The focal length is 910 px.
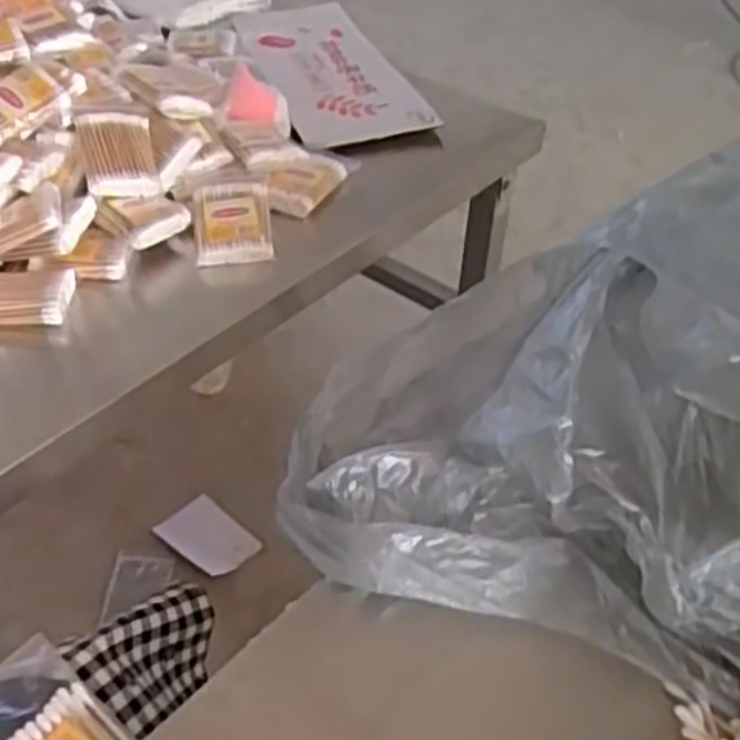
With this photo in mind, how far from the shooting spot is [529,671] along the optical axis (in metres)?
0.43

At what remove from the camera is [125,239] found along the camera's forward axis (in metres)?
0.65

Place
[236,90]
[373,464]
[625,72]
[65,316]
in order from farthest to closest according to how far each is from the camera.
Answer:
[625,72]
[236,90]
[65,316]
[373,464]

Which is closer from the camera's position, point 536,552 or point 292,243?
point 536,552

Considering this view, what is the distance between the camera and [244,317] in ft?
2.07

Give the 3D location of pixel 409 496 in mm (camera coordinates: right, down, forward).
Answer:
(20, 66, 479)

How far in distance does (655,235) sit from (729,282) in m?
0.05

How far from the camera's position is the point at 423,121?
2.757 ft

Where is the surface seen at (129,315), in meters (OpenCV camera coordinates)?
(-0.176, -0.040, 0.649)

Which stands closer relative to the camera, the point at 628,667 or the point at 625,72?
the point at 628,667

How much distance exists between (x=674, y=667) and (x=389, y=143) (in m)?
0.55

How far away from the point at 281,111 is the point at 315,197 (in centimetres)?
14.5

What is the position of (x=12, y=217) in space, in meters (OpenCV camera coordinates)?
(-0.268, -0.114, 0.652)

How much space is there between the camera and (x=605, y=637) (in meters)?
0.43

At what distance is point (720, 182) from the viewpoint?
54.4 centimetres

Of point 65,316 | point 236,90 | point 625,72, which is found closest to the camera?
point 65,316

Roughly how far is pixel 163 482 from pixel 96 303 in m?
0.52

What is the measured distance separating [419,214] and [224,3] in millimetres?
483

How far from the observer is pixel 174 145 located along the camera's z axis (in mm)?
698

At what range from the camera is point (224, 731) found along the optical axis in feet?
1.31

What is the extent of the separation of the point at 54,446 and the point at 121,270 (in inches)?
6.70

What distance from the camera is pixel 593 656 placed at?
42.9 centimetres
